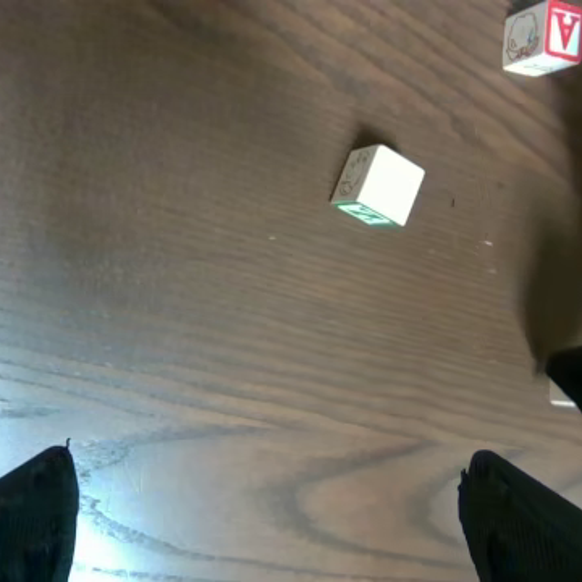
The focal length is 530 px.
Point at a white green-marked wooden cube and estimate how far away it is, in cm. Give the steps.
Position in the image: (380, 180)
Opposite edges: (342, 170), (412, 200)
Apparent size = sqrt((412 - 342)^2 + (200 - 170)^2) = 76 px
Actual size: about 3.9 cm
Depth = focal length * actual size / apparent size = 530 * 3.9 / 76 = 27.2 cm
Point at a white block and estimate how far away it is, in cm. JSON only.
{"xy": [545, 29], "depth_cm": 28.4}
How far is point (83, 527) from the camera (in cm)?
24.8
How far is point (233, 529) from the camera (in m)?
0.278
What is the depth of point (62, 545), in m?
0.089
